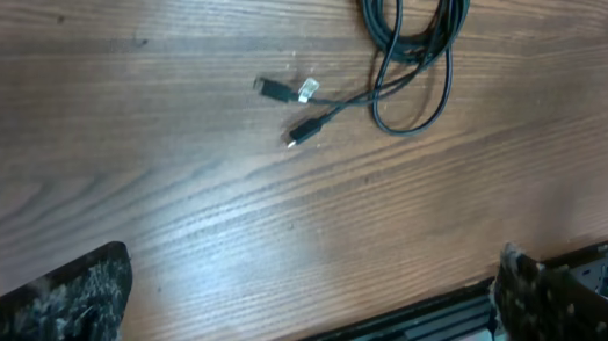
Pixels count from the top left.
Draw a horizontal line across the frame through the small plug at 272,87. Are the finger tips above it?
no
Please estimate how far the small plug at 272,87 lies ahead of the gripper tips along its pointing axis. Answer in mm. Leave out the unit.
196
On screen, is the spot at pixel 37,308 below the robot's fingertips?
yes
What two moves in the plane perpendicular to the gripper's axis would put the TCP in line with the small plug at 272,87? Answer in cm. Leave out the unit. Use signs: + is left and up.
3.4, -2.1
